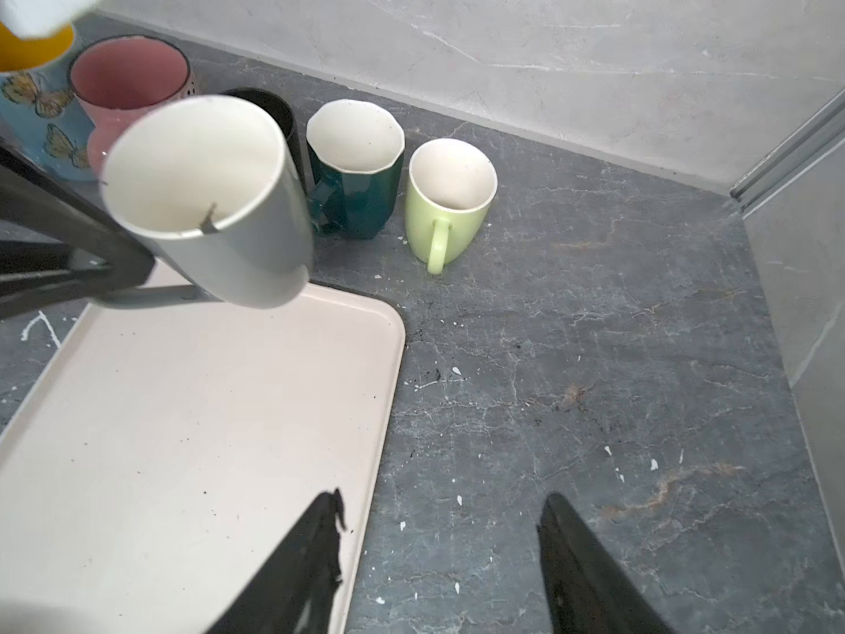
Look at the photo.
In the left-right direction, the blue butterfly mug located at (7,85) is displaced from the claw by thirty-three centimetres left.
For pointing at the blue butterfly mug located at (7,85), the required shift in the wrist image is up.
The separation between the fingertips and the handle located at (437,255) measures twenty-five centimetres.
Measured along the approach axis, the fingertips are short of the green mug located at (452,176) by thirty-three centimetres.
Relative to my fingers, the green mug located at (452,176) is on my right.
